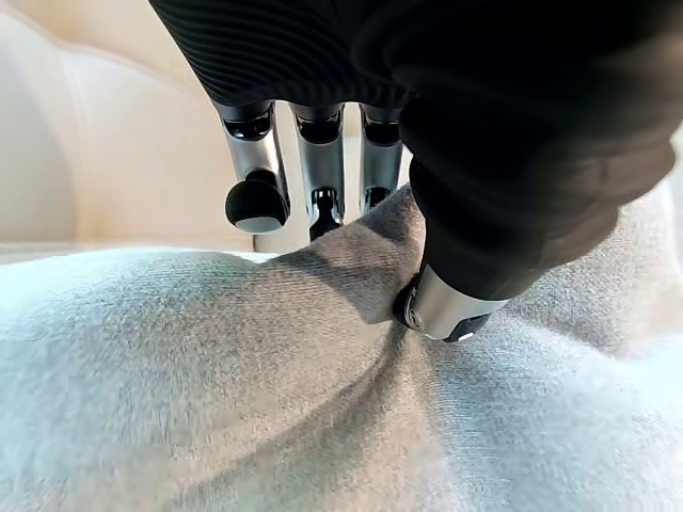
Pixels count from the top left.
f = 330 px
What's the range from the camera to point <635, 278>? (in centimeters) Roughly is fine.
The camera is 11cm from point <635, 278>.
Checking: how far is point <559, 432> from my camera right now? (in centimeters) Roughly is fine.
About 9cm from the camera.
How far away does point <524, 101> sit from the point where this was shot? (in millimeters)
I'd say 42mm.
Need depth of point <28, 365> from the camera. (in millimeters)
I'd estimate 85mm.
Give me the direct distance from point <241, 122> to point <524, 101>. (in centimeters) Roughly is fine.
roughly 10cm
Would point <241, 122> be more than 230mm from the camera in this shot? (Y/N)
N
